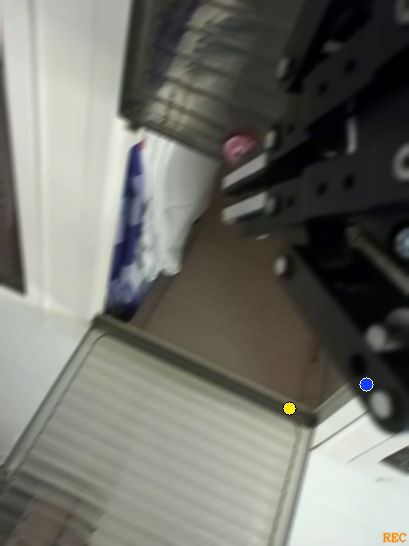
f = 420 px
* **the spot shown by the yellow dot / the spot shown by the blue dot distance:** 28 centimetres.
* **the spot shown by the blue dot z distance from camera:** 9 centimetres.
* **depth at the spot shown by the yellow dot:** 35 centimetres.
